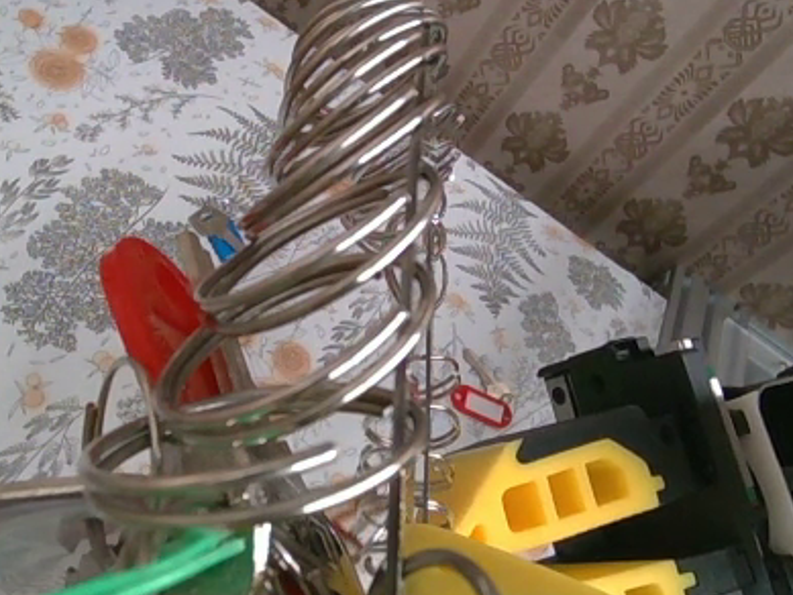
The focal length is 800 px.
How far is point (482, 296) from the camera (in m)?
0.648
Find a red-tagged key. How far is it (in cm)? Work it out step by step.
Location: (469, 402)
Endpoints: (453, 393), (511, 420)
Apparent size = √((511 - 453)² + (420 - 393)²) = 64 px
Physical size ≈ 4.9 cm
Distance = focal length · physical size / apparent size = 800 · 4.9 / 64 = 61.3 cm
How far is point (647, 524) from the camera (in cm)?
21.9
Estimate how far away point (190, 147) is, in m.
0.612
